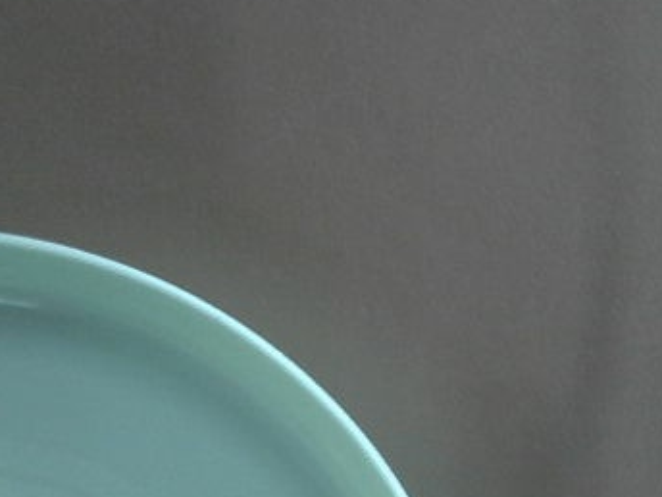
Q1. Along the viewing direction, how far away is the spot at (659, 480) (cm)?
A1. From the lens, the spot at (659, 480) is about 15.5 cm away.

Q2. Where along the depth axis is the spot at (547, 494), counting from the camera (cm)?
A2. The spot at (547, 494) has a depth from the camera of 15.7 cm.

Q3. how far is the spot at (547, 494) from the spot at (295, 47) in real life
Measure in cm.
A3. The real-world distance between the spot at (295, 47) and the spot at (547, 494) is approximately 9.2 cm.

Q4. Depth to the spot at (572, 420), please. Measure in cm.
A4. Along the camera's viewing axis, the spot at (572, 420) is 15.7 cm out.

Q5. How far back from the lens is the spot at (435, 343) (cm)?
A5. In this image, the depth of the spot at (435, 343) is roughly 16.0 cm.

Q6. In this picture, how far from the camera is the spot at (77, 257) (cm)?
A6. The camera is separated from the spot at (77, 257) by 15.9 cm.

